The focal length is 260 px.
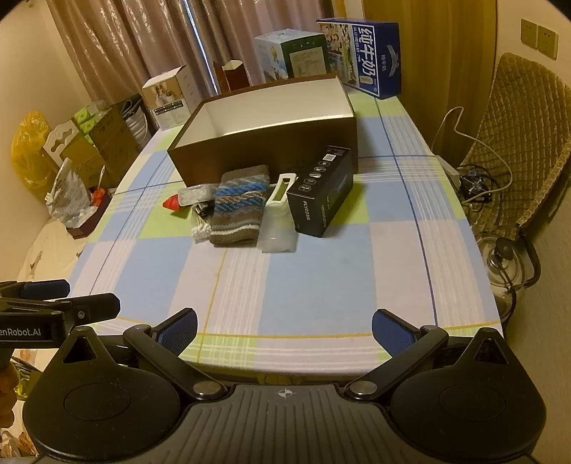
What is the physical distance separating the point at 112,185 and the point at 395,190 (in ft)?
4.516

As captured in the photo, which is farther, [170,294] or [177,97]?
[177,97]

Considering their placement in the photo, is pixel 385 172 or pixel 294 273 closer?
pixel 294 273

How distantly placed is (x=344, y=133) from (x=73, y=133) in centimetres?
169.1

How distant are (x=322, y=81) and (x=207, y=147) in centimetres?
32.0

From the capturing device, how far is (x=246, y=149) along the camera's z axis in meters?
0.429

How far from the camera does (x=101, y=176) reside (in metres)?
1.106

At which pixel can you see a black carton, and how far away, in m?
(323, 195), 0.349 m

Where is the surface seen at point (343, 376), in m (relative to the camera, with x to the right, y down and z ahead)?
(0.065, 0.145, 0.270)

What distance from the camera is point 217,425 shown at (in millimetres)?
44

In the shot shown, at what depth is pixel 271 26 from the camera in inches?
44.17

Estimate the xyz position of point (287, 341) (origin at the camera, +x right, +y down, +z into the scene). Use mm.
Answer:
(3, 113, 306)

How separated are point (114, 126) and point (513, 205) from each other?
6.105 feet

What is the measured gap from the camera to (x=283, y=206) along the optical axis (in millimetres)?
414

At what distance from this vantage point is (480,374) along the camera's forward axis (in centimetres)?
5.2

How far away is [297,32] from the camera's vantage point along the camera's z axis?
58.7cm

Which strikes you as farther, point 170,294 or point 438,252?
point 170,294

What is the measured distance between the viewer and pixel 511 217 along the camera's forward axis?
1.999 ft
